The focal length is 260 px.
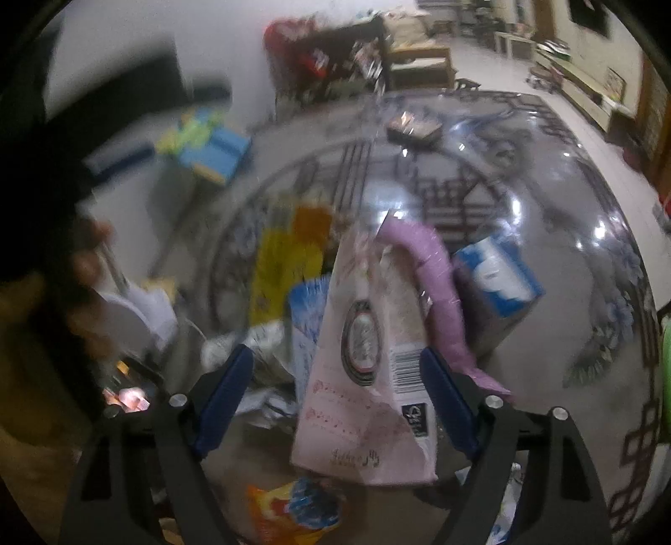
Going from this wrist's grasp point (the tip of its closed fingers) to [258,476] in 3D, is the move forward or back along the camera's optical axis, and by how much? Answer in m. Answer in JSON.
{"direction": "forward", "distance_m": 0.075}

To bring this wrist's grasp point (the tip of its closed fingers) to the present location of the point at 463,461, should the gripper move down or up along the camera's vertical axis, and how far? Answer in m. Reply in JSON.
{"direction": "down", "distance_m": 0.116}

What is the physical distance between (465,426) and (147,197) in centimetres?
66.7

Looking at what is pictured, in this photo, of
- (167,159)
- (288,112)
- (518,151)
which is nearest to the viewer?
(518,151)

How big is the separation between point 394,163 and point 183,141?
461 mm

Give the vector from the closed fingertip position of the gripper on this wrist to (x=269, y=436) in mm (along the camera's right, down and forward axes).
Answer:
(-69, 121, 94)

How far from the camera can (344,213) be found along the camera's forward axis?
33.5 cm

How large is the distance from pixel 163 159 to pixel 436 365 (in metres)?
0.591

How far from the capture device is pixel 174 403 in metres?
0.066

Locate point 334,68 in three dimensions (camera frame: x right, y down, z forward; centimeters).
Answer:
(-0.7, -83.7, 75.2)

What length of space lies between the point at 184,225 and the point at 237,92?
0.565 metres

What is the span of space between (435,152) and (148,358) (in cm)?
54.2

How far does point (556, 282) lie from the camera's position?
200 mm

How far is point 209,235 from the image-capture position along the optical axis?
420mm

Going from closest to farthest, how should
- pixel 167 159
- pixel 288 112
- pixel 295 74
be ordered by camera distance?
1. pixel 167 159
2. pixel 288 112
3. pixel 295 74

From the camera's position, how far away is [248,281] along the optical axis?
0.332 meters

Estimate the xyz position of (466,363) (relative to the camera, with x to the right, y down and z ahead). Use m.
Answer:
(0.087, 0.054, 0.151)

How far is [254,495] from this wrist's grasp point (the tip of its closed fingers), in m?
0.217

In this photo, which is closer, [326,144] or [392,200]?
[392,200]

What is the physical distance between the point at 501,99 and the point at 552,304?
49.6 cm

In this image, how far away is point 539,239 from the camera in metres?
0.228

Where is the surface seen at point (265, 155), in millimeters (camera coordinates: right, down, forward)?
(-154, -277, 500)

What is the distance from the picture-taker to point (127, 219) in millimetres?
416

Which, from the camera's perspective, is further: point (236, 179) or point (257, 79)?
point (257, 79)

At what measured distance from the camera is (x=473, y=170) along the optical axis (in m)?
0.303

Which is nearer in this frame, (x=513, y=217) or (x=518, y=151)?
(x=513, y=217)

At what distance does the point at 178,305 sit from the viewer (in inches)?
14.28
